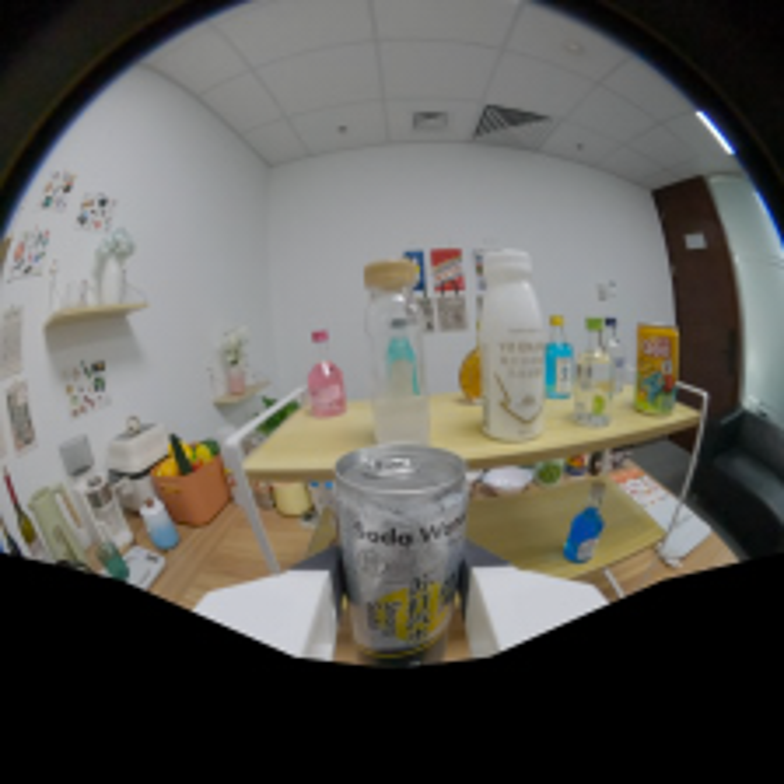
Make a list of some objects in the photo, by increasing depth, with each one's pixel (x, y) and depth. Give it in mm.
white plastic bottle: [512, 327]; 204 mm
clear glass bottle: [393, 323]; 211 mm
bright blue bottle: [400, 362]; 215 mm
clear glass bottle: [593, 390]; 220 mm
bright blue bottle: [586, 530]; 251 mm
clear glass bottle: [614, 348]; 307 mm
clear glass bottle: [561, 355]; 308 mm
pink bottle: [327, 393]; 331 mm
orange basket: [194, 498]; 588 mm
white bowl: [509, 477]; 702 mm

